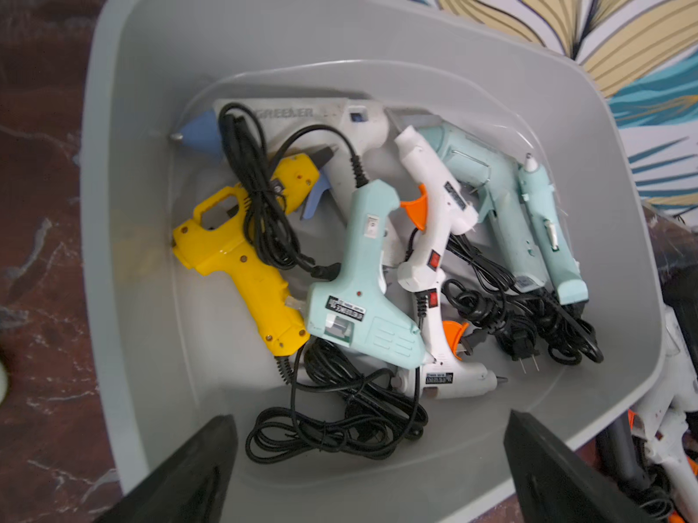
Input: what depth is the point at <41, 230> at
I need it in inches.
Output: 8 in
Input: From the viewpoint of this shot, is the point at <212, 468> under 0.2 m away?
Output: Yep
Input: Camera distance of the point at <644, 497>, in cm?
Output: 31 cm
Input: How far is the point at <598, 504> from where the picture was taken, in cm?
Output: 6 cm
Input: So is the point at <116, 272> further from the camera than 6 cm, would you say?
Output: Yep
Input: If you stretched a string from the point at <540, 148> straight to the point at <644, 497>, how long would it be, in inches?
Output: 16 in
